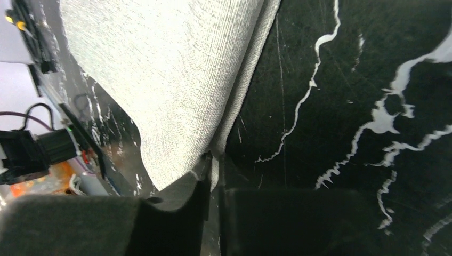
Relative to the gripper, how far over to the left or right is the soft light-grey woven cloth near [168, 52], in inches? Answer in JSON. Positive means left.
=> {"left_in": 1.1}
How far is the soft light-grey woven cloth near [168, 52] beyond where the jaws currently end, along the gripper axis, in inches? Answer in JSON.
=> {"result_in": 2.1}
